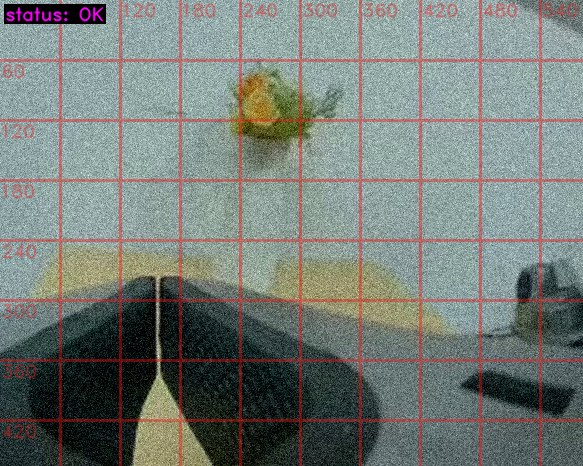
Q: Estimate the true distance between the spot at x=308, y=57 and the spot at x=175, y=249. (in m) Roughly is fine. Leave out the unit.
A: 0.42
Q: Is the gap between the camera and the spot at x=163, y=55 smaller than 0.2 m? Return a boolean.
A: false
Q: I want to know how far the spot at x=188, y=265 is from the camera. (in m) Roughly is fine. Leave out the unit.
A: 0.59
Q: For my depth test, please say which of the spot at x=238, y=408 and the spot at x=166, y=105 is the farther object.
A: spot at x=166, y=105
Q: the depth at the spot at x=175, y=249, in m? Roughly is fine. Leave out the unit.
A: 0.61
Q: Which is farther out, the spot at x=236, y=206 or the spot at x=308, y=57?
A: spot at x=308, y=57
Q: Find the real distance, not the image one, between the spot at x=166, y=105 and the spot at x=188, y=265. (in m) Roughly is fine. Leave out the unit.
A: 0.28
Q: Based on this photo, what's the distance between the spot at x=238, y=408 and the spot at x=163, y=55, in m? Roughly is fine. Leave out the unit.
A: 0.55
